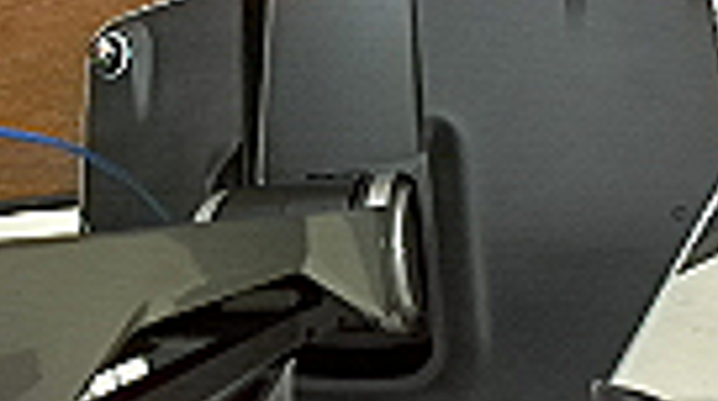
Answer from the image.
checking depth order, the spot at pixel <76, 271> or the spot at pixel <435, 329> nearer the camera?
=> spot at pixel <76, 271>
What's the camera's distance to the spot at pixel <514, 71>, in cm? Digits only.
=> 39.1
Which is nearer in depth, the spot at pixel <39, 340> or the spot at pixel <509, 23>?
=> spot at pixel <39, 340>
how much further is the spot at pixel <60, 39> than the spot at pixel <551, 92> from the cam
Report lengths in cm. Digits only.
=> 53.1
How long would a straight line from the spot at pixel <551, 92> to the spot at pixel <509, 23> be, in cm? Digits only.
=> 7.0
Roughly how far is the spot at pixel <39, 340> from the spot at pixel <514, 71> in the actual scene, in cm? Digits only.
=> 36.7
